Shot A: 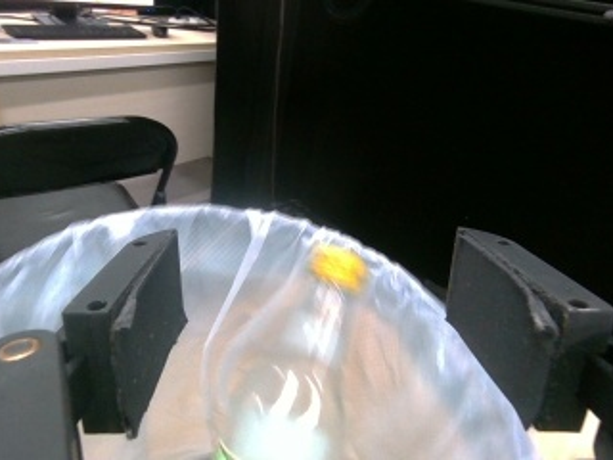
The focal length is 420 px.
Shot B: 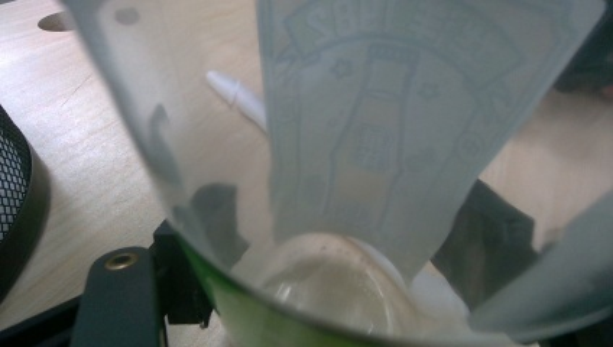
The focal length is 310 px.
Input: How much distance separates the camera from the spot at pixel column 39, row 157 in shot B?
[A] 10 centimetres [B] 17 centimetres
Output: B
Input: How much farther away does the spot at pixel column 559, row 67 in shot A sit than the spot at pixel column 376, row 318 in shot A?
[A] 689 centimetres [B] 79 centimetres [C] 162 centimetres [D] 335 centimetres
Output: B
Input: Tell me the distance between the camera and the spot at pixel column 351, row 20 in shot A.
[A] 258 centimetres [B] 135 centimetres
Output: B
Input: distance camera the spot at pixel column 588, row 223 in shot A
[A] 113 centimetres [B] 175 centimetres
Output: A
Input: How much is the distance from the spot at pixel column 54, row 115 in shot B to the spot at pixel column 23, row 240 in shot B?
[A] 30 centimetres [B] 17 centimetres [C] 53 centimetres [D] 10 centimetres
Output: D
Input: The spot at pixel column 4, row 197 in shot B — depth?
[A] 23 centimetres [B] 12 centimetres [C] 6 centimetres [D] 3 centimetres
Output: B
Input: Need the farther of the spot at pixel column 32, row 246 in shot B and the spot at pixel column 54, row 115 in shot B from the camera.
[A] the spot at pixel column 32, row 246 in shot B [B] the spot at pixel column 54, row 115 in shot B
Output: B
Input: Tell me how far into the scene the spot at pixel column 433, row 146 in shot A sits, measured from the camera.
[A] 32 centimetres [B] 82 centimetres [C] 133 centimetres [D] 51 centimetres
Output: C
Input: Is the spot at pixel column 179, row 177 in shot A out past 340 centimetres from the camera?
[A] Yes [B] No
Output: B
